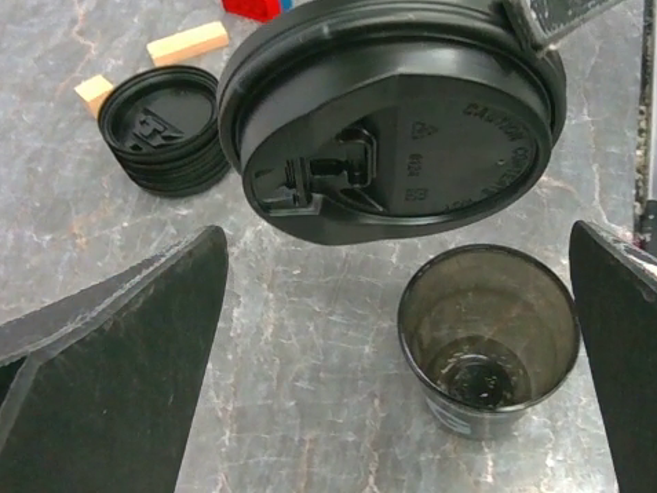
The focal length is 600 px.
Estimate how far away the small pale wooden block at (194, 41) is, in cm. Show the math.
Physical size ≈ 7.4 cm
Edges: (152, 56), (227, 31)
Size in the image = √((227 - 152)² + (56 - 31)²) = 79 px
Distance = focal length × physical size / size in the image = 600 × 7.4 / 79 = 56.2 cm
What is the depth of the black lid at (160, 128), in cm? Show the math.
Physical size ≈ 10.2 cm
Edges: (152, 69), (171, 196)
Size in the image = √((171 - 152)² + (196 - 69)²) = 128 px
Distance = focal length × physical size / size in the image = 600 × 10.2 / 128 = 47.8 cm
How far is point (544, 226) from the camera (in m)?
0.438
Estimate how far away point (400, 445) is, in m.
0.341
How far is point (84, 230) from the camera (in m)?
0.448
